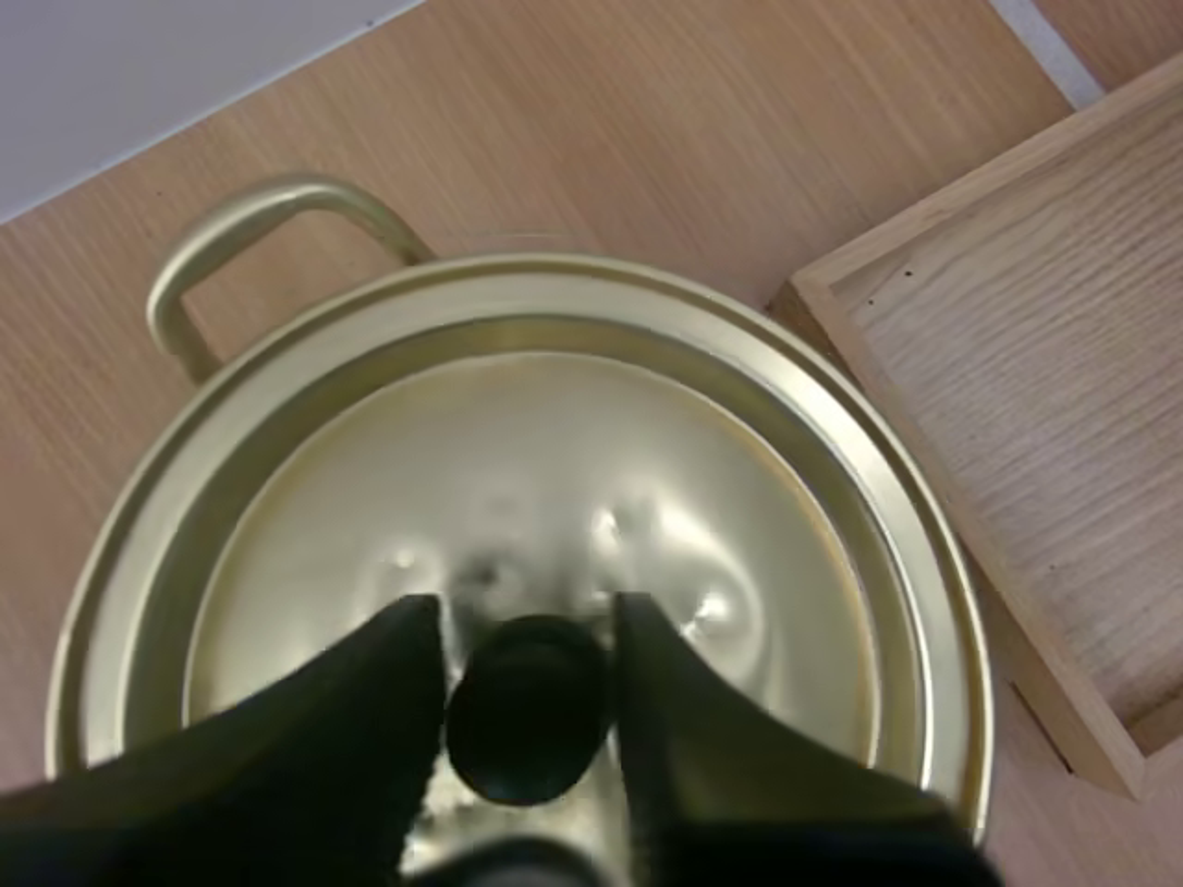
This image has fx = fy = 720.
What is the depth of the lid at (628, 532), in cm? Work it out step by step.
Actual span ≈ 16.2 cm
Endpoints: (121, 501), (957, 553)
Span in the image = √((957 − 121)² + (553 − 501)²) = 838 px
Depth = focal length × actual span ÷ span in the image = 720 × 16.2 ÷ 838 = 13.9 cm
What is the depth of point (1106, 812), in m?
0.201
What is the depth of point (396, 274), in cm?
14.4
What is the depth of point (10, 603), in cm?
20.7
